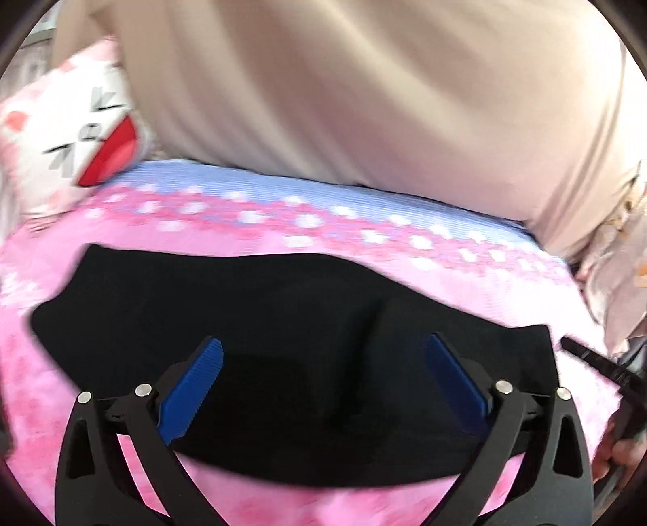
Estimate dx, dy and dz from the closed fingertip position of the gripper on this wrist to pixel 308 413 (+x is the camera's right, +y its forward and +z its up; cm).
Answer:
(-1.0, 3.9, -8.3)

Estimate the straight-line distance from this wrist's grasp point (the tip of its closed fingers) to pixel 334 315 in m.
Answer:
0.12

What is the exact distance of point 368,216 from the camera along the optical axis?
1.434 ft

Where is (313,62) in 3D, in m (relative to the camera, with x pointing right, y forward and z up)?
(-0.012, 0.269, 0.285)

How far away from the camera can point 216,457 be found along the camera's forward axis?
0.413 feet

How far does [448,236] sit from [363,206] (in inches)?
7.00

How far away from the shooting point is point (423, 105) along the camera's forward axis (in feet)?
0.97

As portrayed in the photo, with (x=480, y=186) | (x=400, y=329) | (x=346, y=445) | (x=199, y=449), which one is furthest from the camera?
(x=480, y=186)

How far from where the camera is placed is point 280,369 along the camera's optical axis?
19.4 cm

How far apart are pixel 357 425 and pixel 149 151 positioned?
2.135 ft

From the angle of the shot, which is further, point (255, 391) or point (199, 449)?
point (255, 391)

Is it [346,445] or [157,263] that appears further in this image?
[157,263]

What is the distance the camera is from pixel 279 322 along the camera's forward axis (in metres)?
0.23

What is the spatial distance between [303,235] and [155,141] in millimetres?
447

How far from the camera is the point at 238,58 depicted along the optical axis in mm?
286

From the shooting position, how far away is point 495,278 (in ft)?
1.22

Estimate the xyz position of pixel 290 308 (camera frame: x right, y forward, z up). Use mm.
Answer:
(-31, 241, -45)

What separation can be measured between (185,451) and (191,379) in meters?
0.12

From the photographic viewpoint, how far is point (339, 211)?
1.417ft

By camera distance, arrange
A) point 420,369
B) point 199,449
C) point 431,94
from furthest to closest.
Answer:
1. point 431,94
2. point 420,369
3. point 199,449

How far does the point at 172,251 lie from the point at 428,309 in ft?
1.08

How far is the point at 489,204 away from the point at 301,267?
0.45m

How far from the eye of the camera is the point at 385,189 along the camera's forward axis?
1.619ft

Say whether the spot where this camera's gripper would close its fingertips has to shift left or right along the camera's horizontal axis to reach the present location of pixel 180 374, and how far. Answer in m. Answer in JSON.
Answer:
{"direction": "left", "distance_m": 0.052}

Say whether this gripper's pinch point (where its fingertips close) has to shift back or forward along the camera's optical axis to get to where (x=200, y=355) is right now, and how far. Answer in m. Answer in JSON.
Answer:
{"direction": "back", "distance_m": 0.040}

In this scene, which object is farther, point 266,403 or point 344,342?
point 344,342

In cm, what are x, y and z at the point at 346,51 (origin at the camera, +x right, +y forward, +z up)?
(3.4, 24.7, 28.8)
